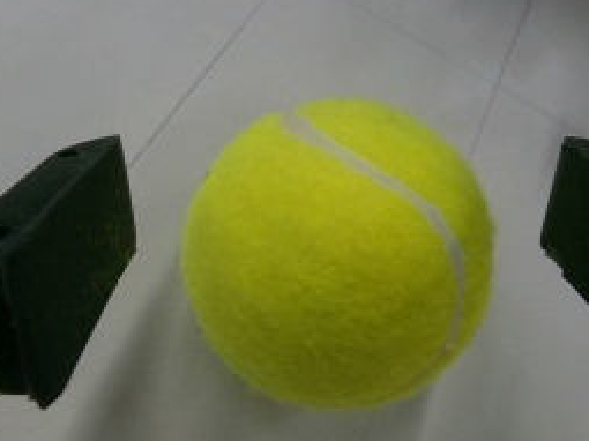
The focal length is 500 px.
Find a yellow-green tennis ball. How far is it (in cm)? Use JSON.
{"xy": [338, 229], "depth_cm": 8.2}
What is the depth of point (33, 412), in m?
0.114
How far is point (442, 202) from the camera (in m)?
0.088
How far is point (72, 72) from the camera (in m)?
0.152
